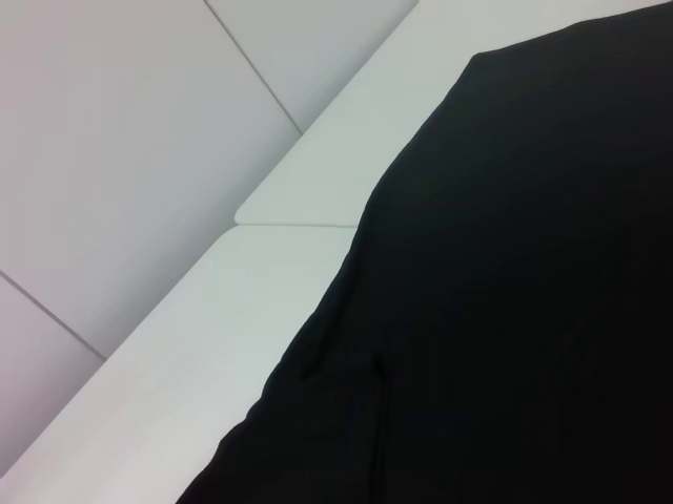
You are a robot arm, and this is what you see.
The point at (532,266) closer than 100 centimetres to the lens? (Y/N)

Y

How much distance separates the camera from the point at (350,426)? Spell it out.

forty-one centimetres

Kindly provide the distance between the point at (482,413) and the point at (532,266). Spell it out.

eleven centimetres

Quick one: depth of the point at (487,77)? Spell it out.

sixty-five centimetres

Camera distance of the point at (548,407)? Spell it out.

thirty-three centimetres

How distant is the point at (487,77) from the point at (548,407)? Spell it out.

forty-one centimetres

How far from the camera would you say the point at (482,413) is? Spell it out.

thirty-six centimetres

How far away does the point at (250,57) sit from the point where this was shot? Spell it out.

eighty-six centimetres

